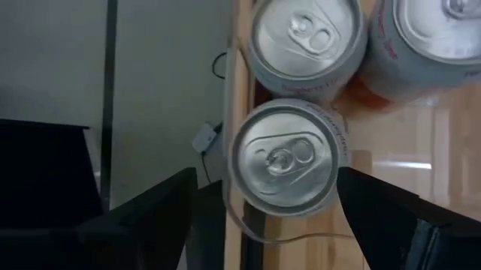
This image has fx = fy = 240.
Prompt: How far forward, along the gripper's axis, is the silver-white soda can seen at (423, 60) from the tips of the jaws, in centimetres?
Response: 1.3 cm

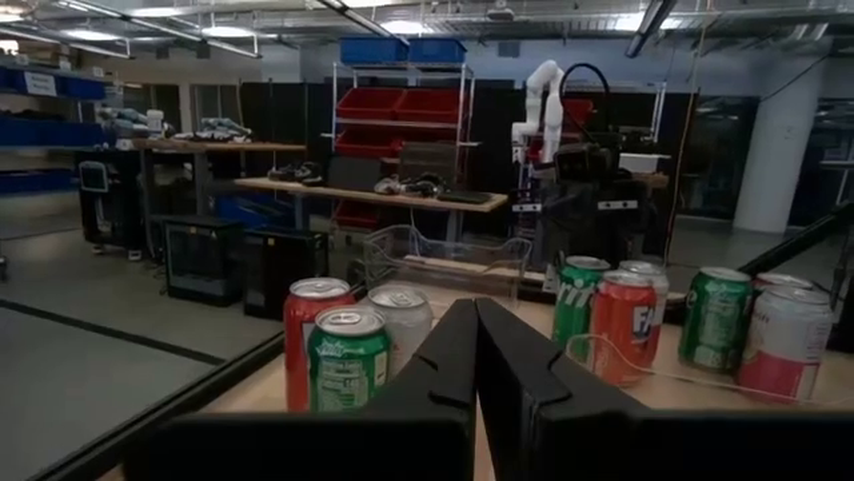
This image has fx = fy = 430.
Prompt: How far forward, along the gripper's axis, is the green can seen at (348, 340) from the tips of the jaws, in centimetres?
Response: 16.7 cm

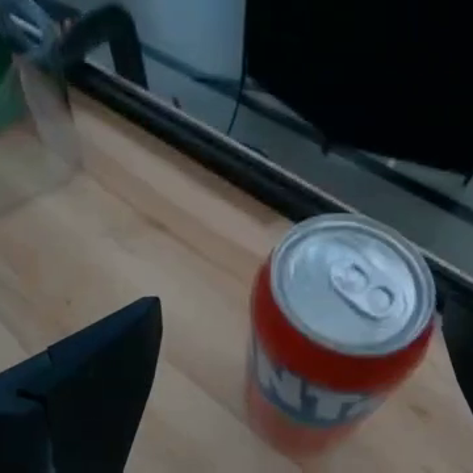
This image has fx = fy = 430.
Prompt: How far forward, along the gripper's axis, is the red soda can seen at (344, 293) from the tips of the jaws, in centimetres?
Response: 2.7 cm

